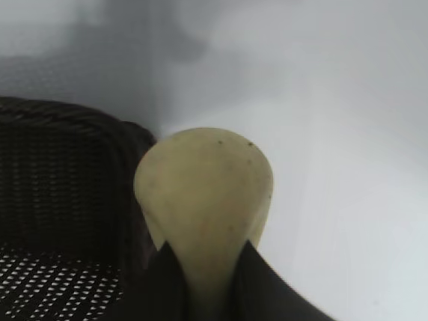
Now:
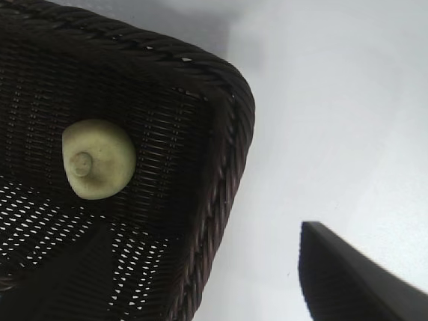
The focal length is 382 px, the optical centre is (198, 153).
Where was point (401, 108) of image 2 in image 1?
[323, 106]
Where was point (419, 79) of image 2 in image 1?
[334, 75]
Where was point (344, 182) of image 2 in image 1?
[287, 188]
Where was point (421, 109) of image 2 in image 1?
[343, 104]
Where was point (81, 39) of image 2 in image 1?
out of view
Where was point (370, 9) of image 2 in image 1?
[271, 19]
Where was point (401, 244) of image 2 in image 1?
[358, 240]
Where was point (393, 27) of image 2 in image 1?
[297, 31]
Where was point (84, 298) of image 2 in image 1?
on the gripper
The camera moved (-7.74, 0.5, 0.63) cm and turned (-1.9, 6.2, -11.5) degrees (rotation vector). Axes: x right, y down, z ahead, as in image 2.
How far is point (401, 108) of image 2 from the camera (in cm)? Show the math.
Same point in image 1: (323, 106)
Lens distortion: small
Corrected for the turn = (323, 106) rotated by (1.9, -6.2, 11.5) degrees = (287, 116)
Disparity in x = 287 − 401 = -114 px
Pixels from centre = 287 − 198 = 89 px
Depth = (focal length × move right − pixels from centre × move ahead) ÷ disparity = (382 × (-7.74) − 89 × 0.63) ÷ (-114) = (-2956.68 − 56.07) ÷ (-114) = -3012.75 ÷ (-114) = 26.4 cm
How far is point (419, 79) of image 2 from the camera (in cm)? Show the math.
Same point in image 1: (334, 75)
Lens distortion: small
Corrected for the turn = (334, 75) rotated by (1.9, -6.2, 11.5) degrees = (303, 89)
Disparity in x = 303 − 419 = -116 px
Pixels from centre = 303 − 198 = 105 px
Depth = (focal length × move right − pixels from centre × move ahead) ÷ disparity = (382 × (-7.74) − 105 × 0.63) ÷ (-116) = (-2956.68 − 66.15) ÷ (-116) = -3022.83 ÷ (-116) = 26.1 cm
